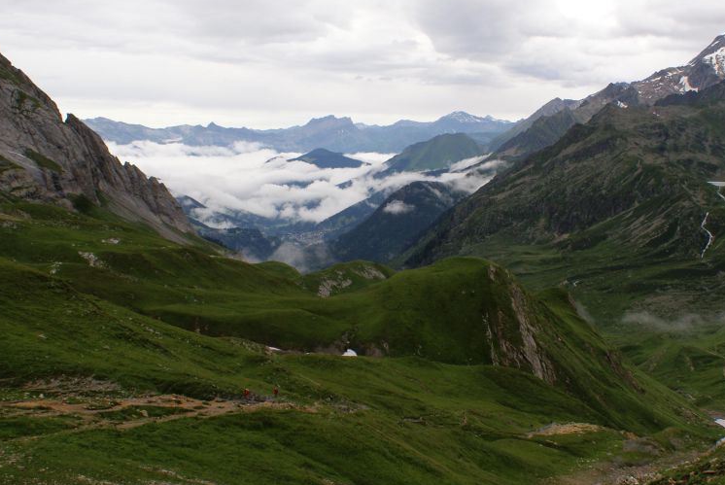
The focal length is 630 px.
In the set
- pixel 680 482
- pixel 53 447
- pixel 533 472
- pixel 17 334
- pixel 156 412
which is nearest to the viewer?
pixel 680 482

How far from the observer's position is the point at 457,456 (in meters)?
65.4

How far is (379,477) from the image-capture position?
158ft

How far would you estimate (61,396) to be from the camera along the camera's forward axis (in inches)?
1917

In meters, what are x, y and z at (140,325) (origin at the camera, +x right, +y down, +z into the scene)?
(-25.04, 9.26, 73.27)

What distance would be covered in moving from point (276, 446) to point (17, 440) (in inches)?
666

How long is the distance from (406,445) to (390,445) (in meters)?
3.36

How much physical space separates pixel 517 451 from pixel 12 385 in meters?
53.5

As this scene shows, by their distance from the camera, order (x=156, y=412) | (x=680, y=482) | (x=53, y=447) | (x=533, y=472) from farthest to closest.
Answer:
(x=533, y=472), (x=156, y=412), (x=53, y=447), (x=680, y=482)

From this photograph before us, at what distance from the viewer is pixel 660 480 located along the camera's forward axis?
31.9m

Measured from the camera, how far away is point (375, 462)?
49821mm

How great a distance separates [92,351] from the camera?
5887 centimetres

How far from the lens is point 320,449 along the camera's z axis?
160ft

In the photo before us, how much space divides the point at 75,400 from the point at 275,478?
16951mm

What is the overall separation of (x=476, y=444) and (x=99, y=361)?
40263mm

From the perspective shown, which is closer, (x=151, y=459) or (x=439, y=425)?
(x=151, y=459)

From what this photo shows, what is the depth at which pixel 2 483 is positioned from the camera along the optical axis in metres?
30.9

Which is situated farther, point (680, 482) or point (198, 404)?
point (198, 404)

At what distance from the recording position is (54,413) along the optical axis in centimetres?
4340

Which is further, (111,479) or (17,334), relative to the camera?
(17,334)

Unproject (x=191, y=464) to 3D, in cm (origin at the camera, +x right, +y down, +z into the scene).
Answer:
(-1039, 1352, 4003)

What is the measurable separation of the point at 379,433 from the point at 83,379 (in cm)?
2484

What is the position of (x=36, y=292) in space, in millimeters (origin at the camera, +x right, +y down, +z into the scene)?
(-34155, 5117, 68122)
